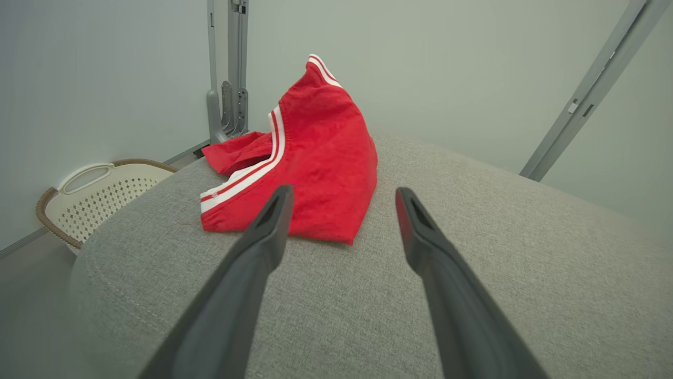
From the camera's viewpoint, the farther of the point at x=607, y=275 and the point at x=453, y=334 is the point at x=607, y=275.
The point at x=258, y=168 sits 25.1 cm from the camera.
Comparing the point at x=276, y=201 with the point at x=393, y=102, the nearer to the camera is the point at x=276, y=201.
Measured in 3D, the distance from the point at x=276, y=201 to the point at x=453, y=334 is 7.0 cm.
